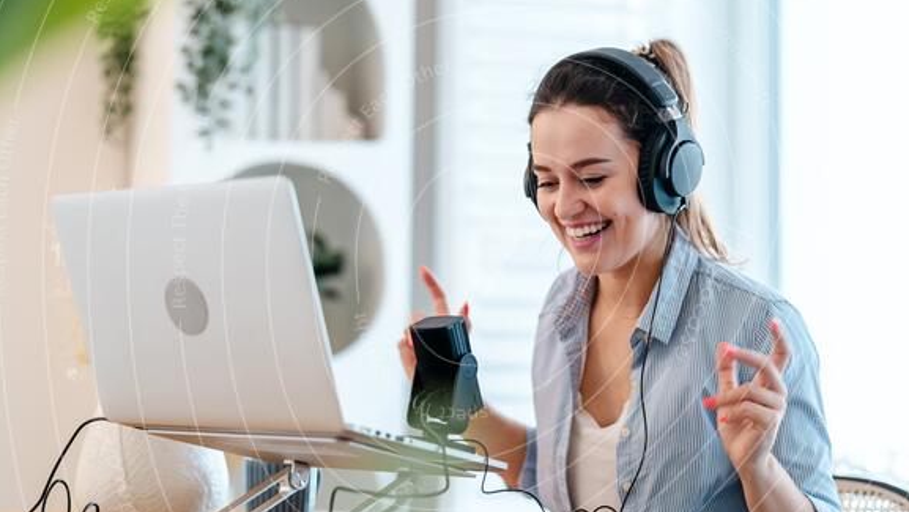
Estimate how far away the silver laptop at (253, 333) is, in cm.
106.3
